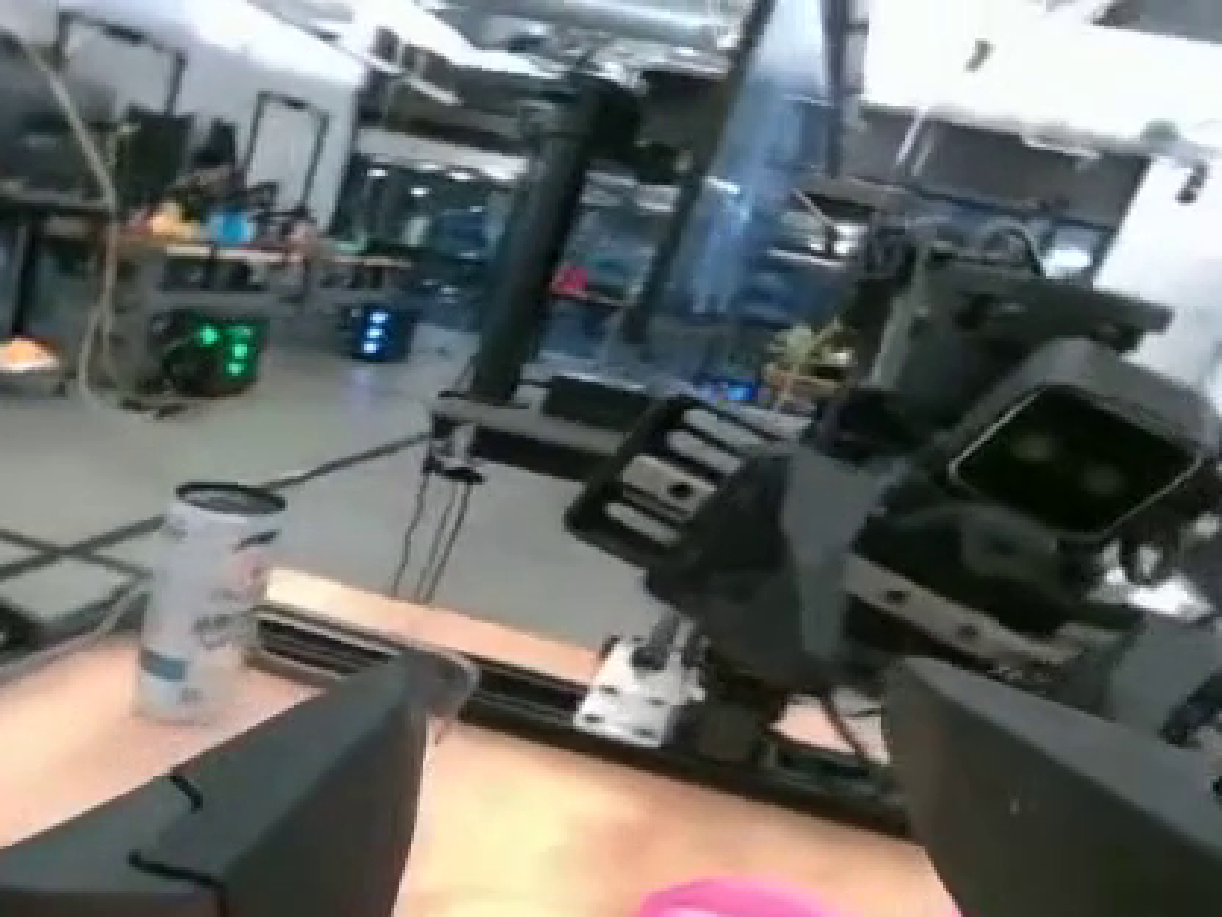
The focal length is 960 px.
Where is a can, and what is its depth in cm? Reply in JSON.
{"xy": [218, 533], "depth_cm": 47.9}
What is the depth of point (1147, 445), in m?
0.206
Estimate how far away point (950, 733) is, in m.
0.092
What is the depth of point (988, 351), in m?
0.244
